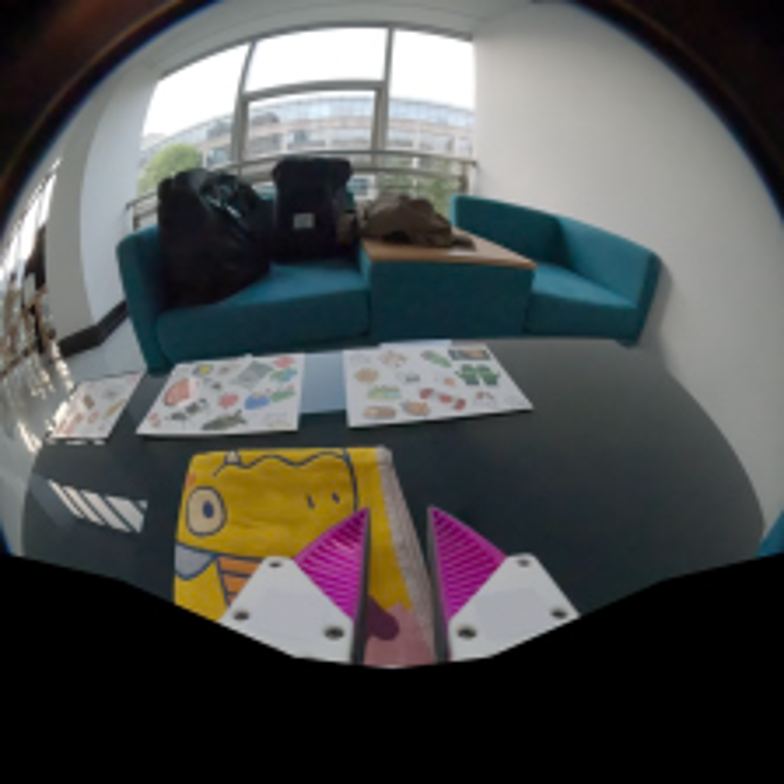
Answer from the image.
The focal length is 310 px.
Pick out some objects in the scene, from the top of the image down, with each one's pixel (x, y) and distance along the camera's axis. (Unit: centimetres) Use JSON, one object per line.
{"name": "black backpack", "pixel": [309, 190], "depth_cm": 88.9}
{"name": "brown bag", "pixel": [393, 218], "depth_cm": 71.2}
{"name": "black backpack", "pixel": [215, 232], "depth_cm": 58.9}
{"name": "teal sofa", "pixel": [586, 281], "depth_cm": 105.7}
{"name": "teal sofa", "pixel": [320, 302], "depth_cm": 69.6}
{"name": "white sticker sheet", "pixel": [418, 383], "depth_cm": 36.4}
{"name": "white sticker sheet", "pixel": [250, 393], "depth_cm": 33.4}
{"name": "yellow cartoon cloth", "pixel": [236, 509], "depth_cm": 18.9}

